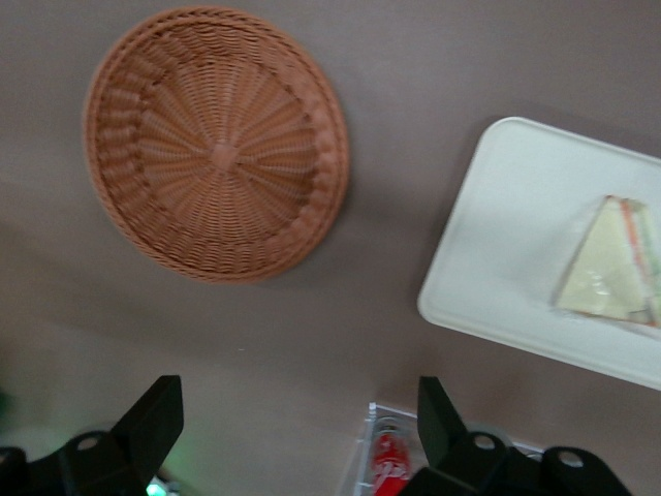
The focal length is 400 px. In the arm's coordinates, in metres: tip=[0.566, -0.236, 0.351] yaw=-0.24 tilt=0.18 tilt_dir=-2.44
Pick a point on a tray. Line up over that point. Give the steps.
Tray: pixel (495, 259)
Where the gripper would land: (351, 209)
Gap right in the image ≈ 0.179 m
Gap up in the image ≈ -0.062 m
Image right, in the arm's axes = (cos(yaw), sin(yaw)) = (cos(-0.24), sin(-0.24)) = (0.971, -0.238)
Image up, in the arm's axes = (-sin(yaw), cos(yaw)) = (0.238, 0.971)
Move = gap right × image right + gap up × image up = 0.179 × (0.971, -0.238) + (-0.062) × (0.238, 0.971) = (0.159, -0.103) m
New position = tip + move = (0.566, -0.236) + (0.159, -0.103) = (0.725, -0.339) m
Length of the move = √(0.159² + (-0.103)²) = 0.189 m
Already lined up (within 0.02 m)? 0.189 ≥ 0.02, so no
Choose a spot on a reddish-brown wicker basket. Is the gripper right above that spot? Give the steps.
Reddish-brown wicker basket: pixel (217, 144)
Where the gripper would land: (351, 209)
Gap right in the image ≈ -0.157 m
Gap up in the image ≈ 0.080 m
Image right, in the arm's axes = (cos(yaw), sin(yaw)) = (cos(-0.24), sin(-0.24)) = (0.971, -0.238)
Image up, in the arm's axes = (-sin(yaw), cos(yaw)) = (0.238, 0.971)
Move = gap right × image right + gap up × image up = -0.157 × (0.971, -0.238) + 0.080 × (0.238, 0.971) = (-0.133, 0.115) m
New position = tip + move = (0.566, -0.236) + (-0.133, 0.115) = (0.433, -0.121) m
Length of the move = √((-0.133)² + 0.115²) = 0.176 m
Lined up (within 0.02 m)? 0.176 ≥ 0.02, so no
